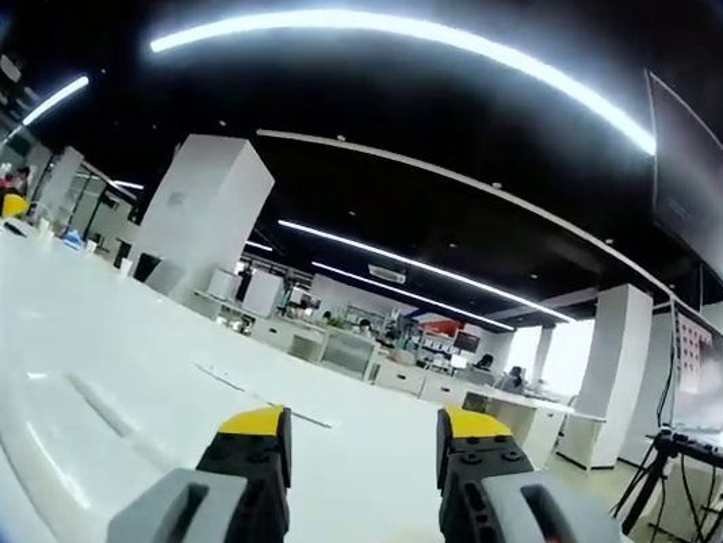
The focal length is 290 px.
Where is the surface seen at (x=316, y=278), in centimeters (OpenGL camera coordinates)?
(-79.0, -11.6, -496.2)

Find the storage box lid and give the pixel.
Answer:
(64, 424)

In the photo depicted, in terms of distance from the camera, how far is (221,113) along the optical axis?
275.7 centimetres

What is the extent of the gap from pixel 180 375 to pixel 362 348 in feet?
6.106

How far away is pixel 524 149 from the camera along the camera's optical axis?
209.9 cm

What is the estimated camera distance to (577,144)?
5.648ft

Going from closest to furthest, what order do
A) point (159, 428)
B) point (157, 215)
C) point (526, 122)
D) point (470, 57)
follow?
point (159, 428)
point (470, 57)
point (526, 122)
point (157, 215)

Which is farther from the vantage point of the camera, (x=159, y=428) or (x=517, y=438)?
(x=517, y=438)

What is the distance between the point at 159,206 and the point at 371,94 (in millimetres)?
2759

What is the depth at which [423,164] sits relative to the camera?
248.1 cm

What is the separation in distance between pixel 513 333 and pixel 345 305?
3.135 m

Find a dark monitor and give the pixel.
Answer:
(700, 194)

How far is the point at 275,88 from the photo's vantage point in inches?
91.38

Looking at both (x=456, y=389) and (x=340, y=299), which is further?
(x=340, y=299)

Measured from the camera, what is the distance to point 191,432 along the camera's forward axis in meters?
0.246

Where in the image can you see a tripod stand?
[647,484]

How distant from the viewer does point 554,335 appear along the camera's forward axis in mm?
4486

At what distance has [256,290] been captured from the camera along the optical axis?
2557mm

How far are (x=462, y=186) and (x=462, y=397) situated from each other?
7.128 ft

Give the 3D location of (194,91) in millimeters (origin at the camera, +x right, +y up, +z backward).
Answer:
(-1931, 2121, -2402)
